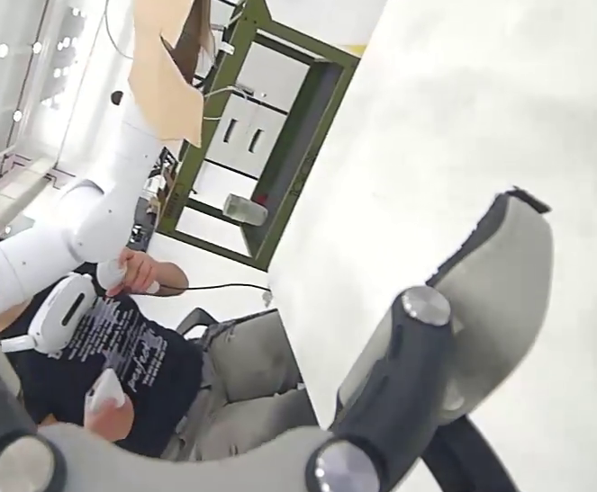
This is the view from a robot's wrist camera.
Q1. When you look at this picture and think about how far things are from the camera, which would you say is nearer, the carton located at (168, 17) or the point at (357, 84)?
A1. The carton located at (168, 17)

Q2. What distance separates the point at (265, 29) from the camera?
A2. About 1066 millimeters

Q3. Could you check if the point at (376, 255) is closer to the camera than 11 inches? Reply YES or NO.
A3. NO

